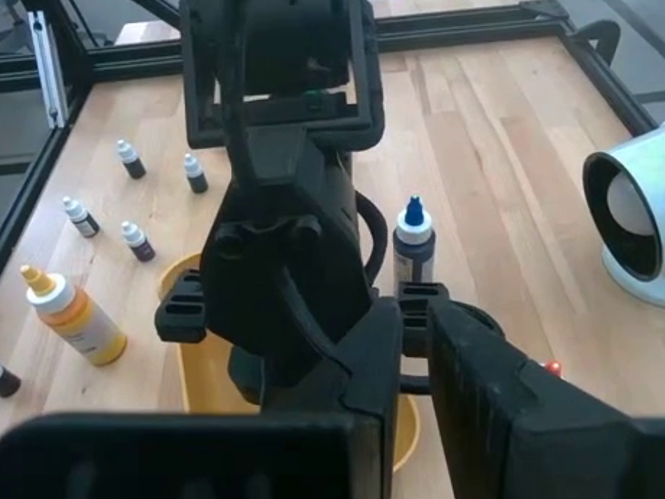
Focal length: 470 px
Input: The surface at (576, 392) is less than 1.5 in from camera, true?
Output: no
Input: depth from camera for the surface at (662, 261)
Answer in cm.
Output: 31.1 cm
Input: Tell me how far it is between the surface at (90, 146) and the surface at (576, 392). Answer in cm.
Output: 68.6 cm
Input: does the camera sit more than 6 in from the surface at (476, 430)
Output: no
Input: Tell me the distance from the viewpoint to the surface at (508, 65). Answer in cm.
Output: 66.0 cm
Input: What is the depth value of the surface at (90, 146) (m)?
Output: 0.634 m
